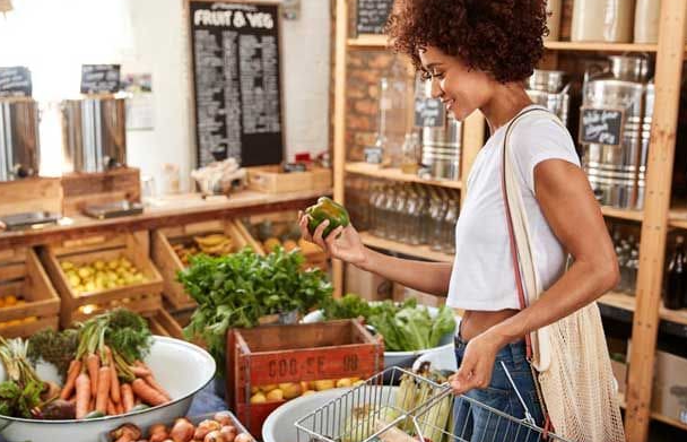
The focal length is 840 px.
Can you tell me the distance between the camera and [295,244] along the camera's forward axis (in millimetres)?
4744

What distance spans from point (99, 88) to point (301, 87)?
1.48 m

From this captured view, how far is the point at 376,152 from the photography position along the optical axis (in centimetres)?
450

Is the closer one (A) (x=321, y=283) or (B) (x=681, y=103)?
(A) (x=321, y=283)

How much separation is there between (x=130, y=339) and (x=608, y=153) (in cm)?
222

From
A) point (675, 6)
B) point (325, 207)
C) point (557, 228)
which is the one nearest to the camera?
point (557, 228)

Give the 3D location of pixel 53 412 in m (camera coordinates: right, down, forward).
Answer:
(-0.69, 0.45, 2.00)

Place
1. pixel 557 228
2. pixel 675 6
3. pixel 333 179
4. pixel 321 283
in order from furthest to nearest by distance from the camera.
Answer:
pixel 333 179
pixel 675 6
pixel 321 283
pixel 557 228

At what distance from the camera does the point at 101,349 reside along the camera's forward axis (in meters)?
2.23

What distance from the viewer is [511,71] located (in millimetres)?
1603

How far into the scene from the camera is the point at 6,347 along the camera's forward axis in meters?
2.18

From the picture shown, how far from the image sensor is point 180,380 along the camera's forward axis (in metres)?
2.27

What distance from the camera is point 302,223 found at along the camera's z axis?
1.89 metres

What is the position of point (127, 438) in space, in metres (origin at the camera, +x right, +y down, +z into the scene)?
(-0.48, 0.48, 1.88)

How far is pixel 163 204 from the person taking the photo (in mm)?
4356

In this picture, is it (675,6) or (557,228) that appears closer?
(557,228)

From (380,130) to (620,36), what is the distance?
153 centimetres

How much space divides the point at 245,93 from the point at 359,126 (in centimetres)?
75

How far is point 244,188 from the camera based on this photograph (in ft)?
15.8

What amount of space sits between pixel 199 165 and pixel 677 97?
8.46 ft

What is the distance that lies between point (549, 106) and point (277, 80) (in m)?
1.82

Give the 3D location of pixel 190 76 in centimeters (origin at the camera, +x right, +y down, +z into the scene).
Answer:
(-84, -79, 462)

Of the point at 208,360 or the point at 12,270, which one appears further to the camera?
the point at 12,270
